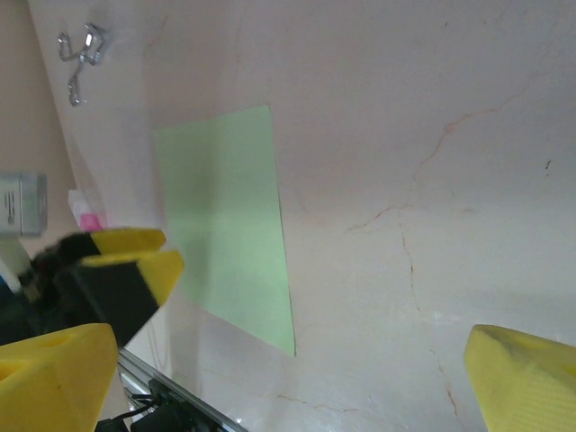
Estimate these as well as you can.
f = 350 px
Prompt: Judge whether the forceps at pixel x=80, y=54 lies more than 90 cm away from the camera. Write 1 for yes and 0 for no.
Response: 0

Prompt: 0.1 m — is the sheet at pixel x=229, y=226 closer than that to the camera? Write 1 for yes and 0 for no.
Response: 0

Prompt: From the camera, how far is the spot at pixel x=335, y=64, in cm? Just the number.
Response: 19.9

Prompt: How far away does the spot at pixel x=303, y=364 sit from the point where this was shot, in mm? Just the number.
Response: 280

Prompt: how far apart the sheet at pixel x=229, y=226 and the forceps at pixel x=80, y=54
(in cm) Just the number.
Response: 37.6

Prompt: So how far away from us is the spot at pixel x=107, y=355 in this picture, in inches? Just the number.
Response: 3.6

